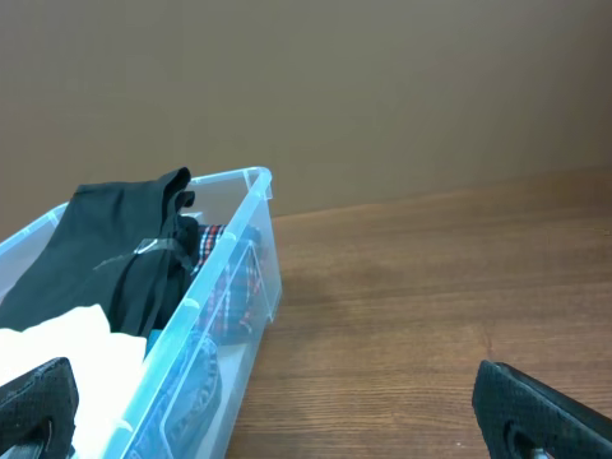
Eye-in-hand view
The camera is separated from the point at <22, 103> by 592 millimetres.
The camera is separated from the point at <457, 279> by 412 millimetres.
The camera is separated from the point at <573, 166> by 571 millimetres.
